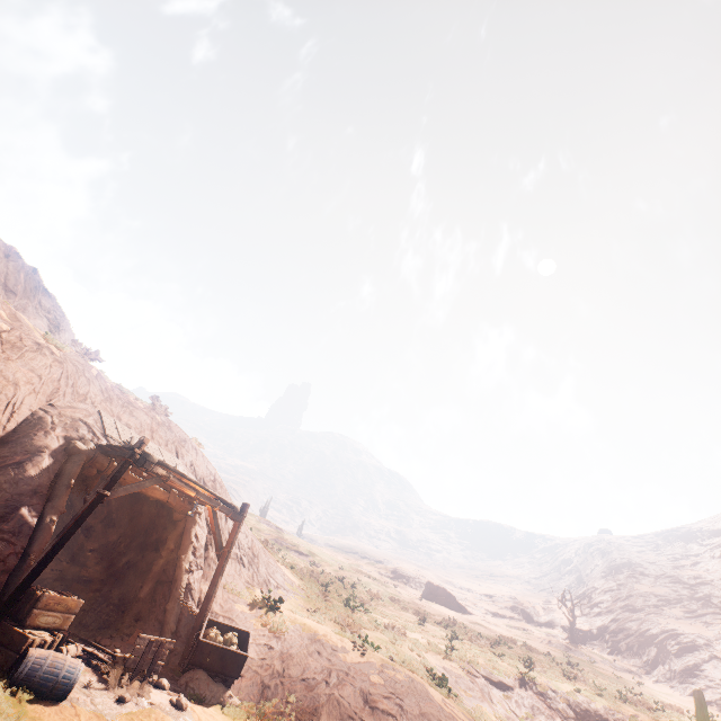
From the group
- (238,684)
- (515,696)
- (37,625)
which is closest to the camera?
(37,625)

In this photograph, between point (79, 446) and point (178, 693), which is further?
point (79, 446)

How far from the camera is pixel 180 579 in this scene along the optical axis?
12.0 meters

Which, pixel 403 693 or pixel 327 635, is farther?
pixel 327 635

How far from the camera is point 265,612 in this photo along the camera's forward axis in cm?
1339

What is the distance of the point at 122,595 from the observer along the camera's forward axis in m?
13.1

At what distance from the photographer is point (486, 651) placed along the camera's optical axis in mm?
23734

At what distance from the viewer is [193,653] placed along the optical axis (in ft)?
33.0

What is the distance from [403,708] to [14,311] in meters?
18.6

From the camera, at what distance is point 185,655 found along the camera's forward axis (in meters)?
10.8

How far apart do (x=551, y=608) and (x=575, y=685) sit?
1785 inches

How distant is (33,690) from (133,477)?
19.4 feet

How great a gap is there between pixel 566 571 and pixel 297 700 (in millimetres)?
86411

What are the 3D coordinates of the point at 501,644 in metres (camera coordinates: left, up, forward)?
(-11.69, -23.51, 29.80)

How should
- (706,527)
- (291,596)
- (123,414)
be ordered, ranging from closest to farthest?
(123,414)
(291,596)
(706,527)

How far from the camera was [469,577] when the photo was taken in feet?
254

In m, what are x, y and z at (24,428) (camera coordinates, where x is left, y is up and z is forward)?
(9.33, -1.89, 10.00)

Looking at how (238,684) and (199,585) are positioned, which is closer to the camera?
(238,684)

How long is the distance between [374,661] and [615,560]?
77514 millimetres

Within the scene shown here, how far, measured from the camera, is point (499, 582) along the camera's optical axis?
2928 inches

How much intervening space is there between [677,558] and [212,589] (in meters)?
85.7

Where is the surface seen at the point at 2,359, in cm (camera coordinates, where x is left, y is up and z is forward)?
(1035, 2, 1043)

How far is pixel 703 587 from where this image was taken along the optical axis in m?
53.0
